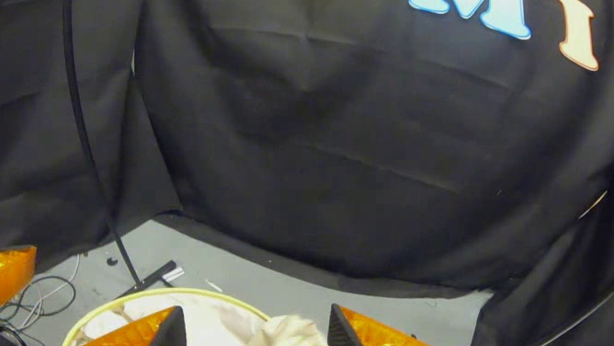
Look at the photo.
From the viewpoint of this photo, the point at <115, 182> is 0.916 m away.
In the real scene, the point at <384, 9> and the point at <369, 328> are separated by 0.776 m, point to point.
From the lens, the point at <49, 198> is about 0.691 m away.
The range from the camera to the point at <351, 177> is 0.824 m.
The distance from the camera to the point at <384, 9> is 0.631 m.
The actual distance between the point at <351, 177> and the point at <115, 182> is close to 0.831 m.
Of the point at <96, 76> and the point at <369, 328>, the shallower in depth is the point at <369, 328>.
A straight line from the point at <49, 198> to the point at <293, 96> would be 0.871 m long.
